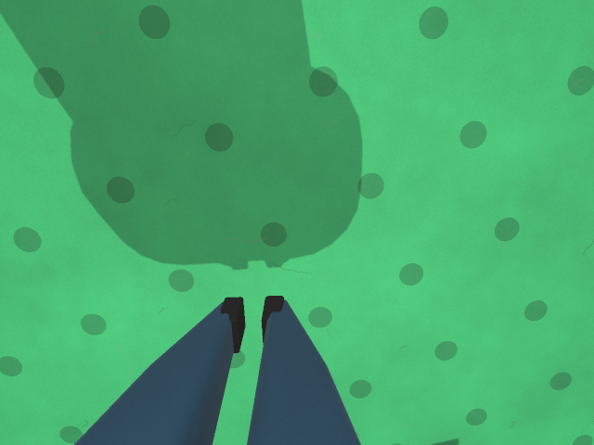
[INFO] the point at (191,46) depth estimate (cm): 15.4
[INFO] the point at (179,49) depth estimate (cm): 15.4
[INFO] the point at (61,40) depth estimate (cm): 15.1
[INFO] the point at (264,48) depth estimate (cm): 15.5
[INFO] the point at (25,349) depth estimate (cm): 19.0
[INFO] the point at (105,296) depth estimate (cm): 18.4
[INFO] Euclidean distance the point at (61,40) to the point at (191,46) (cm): 5.0
